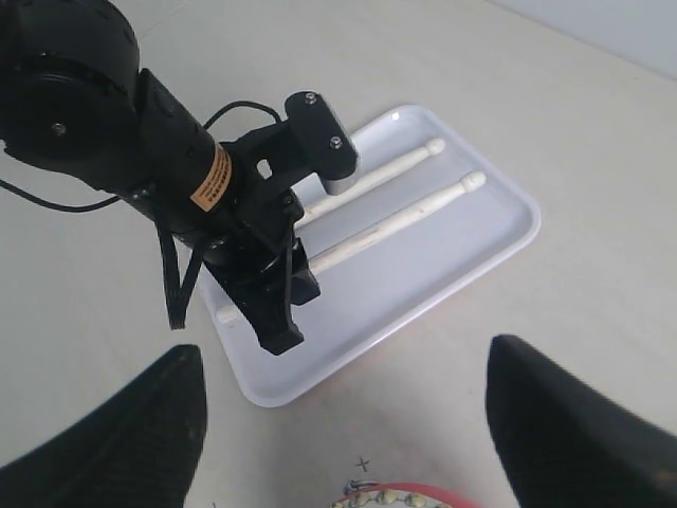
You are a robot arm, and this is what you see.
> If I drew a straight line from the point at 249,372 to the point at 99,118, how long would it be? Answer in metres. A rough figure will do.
approx. 0.24 metres
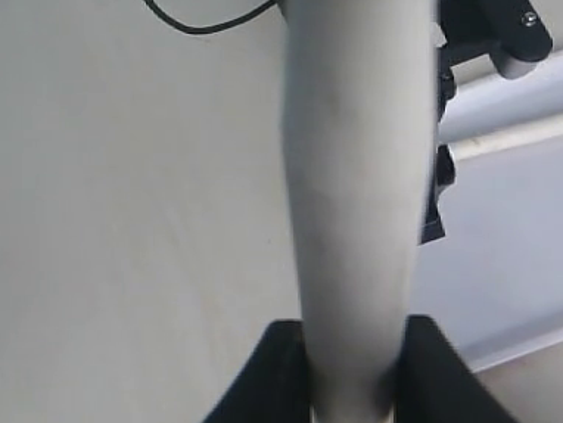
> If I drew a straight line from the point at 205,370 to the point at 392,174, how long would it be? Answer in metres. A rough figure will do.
approx. 0.38 metres
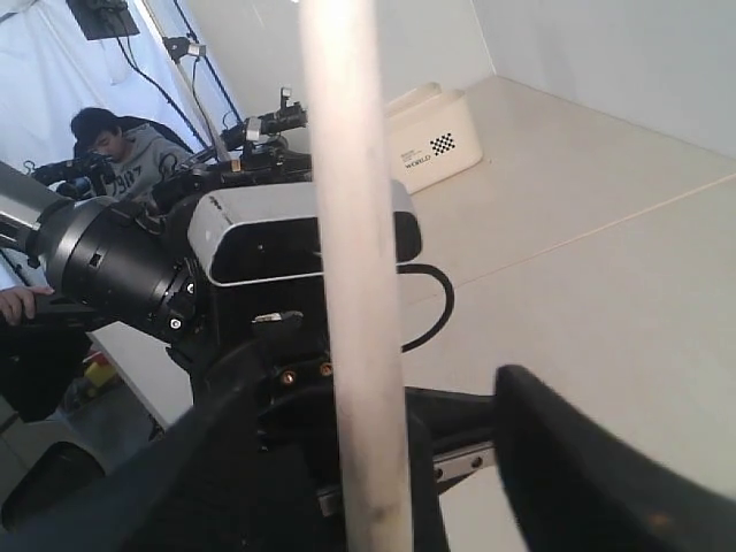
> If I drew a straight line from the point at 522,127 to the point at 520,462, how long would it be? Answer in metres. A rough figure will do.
approx. 1.23 metres
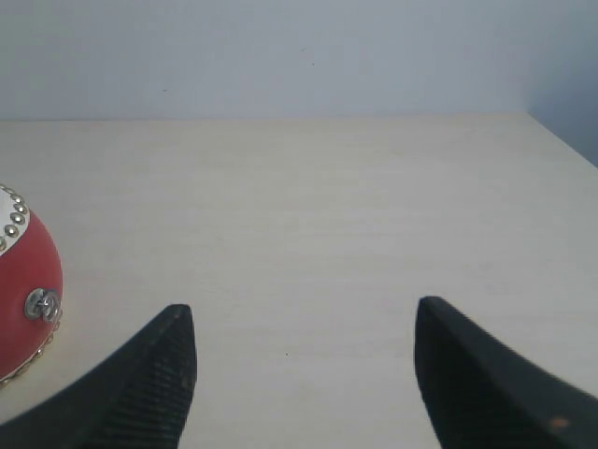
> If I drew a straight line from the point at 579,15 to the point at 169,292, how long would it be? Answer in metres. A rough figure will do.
approx. 0.65 metres
